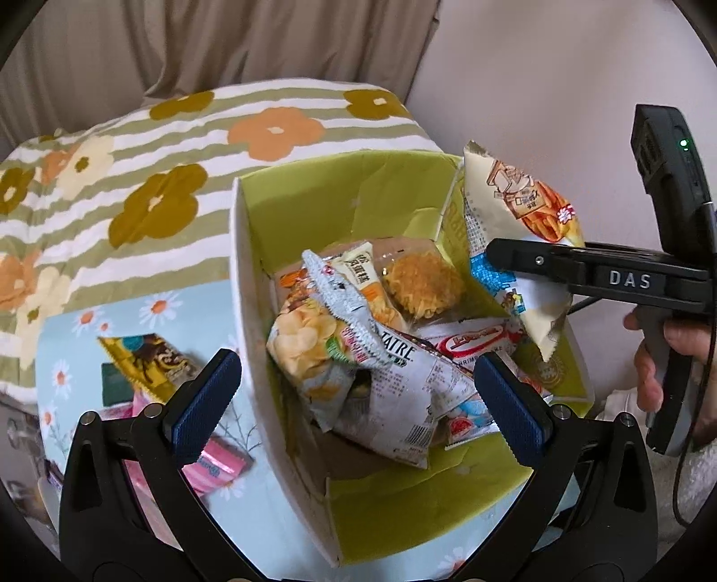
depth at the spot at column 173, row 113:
0.719 metres
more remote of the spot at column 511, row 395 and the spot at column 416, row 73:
The spot at column 416, row 73
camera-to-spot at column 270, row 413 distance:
0.160 metres
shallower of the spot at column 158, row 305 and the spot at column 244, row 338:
The spot at column 244, row 338
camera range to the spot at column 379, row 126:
0.843 metres
